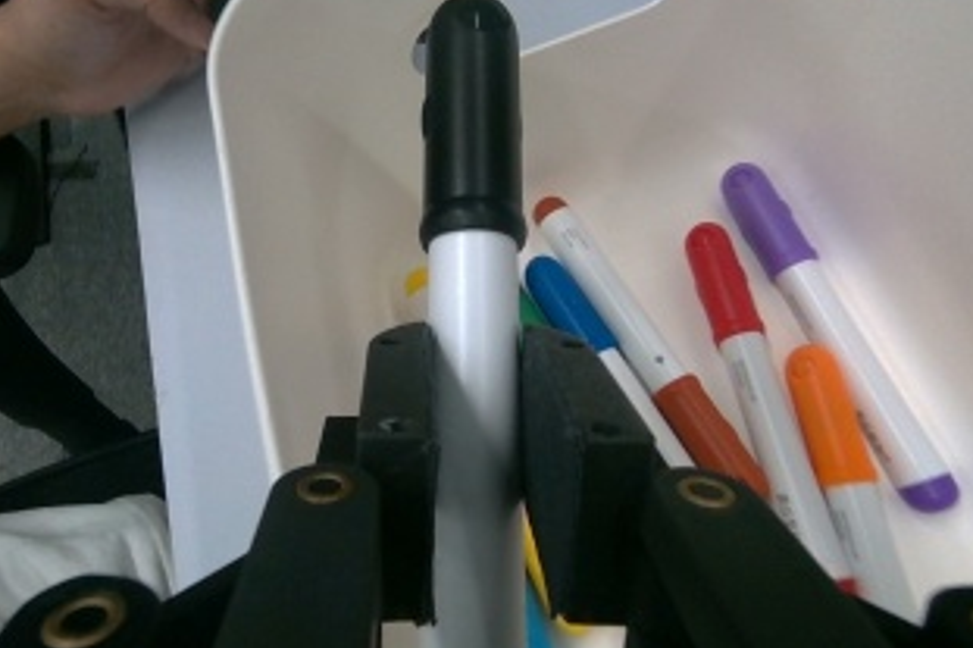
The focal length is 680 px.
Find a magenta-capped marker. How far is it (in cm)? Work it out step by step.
Location: (758, 211)
Opposite edges: (733, 167), (791, 264)
Size in pixels = sqrt((791 - 733)**2 + (264 - 167)**2) = 113 px
Actual size ~ 4.3 cm
Distance = focal length * actual size / size in pixels = 680 * 4.3 / 113 = 25.9 cm
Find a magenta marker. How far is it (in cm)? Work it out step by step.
Location: (911, 461)
Opposite edges: (732, 168), (941, 510)
Size in pixels = sqrt((941 - 732)**2 + (510 - 168)**2) = 401 px
Actual size ~ 13.2 cm
Distance = focal length * actual size / size in pixels = 680 * 13.2 / 401 = 22.4 cm
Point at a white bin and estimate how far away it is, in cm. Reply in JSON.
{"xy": [861, 70], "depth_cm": 20.4}
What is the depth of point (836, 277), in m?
0.240
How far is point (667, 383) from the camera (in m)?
0.229
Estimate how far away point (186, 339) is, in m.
0.302
